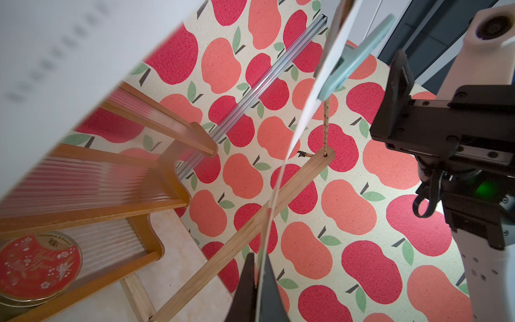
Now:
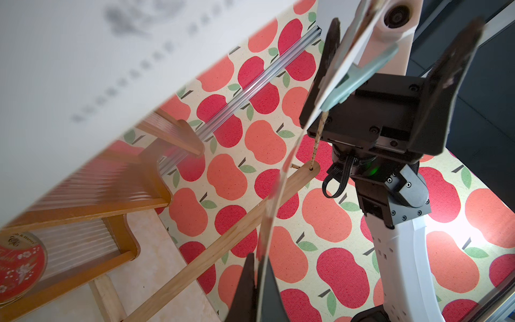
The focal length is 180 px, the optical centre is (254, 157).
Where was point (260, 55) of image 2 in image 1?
[266, 52]
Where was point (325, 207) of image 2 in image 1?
[345, 198]
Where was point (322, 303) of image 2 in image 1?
[350, 299]
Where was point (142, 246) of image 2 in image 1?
[166, 246]
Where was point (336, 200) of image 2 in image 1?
[357, 191]
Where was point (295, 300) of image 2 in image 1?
[322, 297]
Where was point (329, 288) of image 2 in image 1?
[357, 283]
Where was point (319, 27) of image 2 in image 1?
[324, 15]
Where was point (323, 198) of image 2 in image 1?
[343, 190]
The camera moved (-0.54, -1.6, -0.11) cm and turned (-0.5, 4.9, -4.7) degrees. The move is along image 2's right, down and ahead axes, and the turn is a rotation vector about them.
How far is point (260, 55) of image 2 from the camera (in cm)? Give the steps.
Same point in image 1: (266, 52)
Lens distortion: small, but non-square pixels can throw off triangulation
Depth by eye ≈ 67.7 cm
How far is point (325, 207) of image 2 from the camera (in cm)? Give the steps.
Same point in image 1: (345, 198)
Lens distortion: small
Without the rotation = (345, 198) rotated by (0.5, -4.9, 4.7) degrees = (323, 201)
Shift in y = 201 - 207 = -6 px, too small to triangulate
Depth by eye ≈ 65.8 cm
